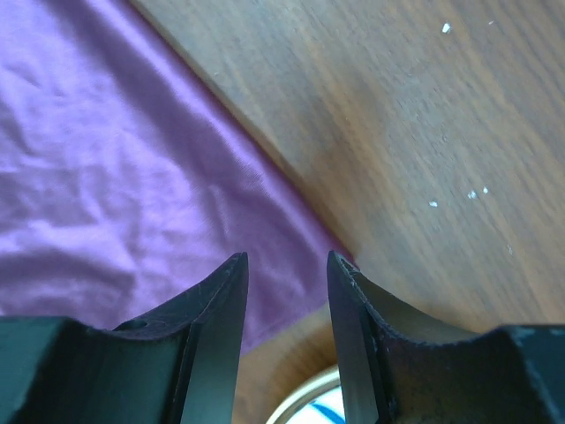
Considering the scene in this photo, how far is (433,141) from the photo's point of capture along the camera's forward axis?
177 millimetres

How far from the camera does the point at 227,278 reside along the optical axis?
0.110 m

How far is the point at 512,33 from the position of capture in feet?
0.522

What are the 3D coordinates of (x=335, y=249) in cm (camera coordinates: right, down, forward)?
(2.6, 1.8, 20.1)

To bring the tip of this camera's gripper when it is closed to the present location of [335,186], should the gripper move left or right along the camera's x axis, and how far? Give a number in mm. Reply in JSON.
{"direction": "right", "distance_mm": 27}

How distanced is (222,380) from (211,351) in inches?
0.74

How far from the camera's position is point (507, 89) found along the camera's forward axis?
0.545 ft

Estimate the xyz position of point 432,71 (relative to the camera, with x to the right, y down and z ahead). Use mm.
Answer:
(70, -72, 168)

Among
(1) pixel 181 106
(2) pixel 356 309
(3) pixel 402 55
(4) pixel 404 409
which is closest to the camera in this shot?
(4) pixel 404 409

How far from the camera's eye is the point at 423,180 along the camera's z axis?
0.184m

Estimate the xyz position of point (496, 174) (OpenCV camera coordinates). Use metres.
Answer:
(0.107, -0.022, 0.177)

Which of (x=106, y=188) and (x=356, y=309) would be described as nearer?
(x=356, y=309)

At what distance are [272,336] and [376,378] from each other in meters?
0.167

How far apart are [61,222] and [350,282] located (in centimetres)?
20.4

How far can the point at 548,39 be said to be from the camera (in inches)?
6.22

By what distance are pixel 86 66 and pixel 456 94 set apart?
198 mm

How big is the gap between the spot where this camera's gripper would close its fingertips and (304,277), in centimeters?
6.4

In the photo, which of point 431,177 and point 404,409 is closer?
point 404,409

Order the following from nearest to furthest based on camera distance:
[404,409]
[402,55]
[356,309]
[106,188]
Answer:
[404,409] → [356,309] → [402,55] → [106,188]

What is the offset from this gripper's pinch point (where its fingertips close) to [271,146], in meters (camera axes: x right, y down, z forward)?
(-0.009, -0.057, 0.041)

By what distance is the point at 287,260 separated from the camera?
0.208 metres

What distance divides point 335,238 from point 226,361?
0.113 meters

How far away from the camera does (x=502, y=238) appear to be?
0.610ft

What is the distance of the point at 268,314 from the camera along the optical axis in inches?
8.66

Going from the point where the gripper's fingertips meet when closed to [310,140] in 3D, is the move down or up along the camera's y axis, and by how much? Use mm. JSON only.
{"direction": "up", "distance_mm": 59}

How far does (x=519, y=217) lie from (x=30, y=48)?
28.4 cm
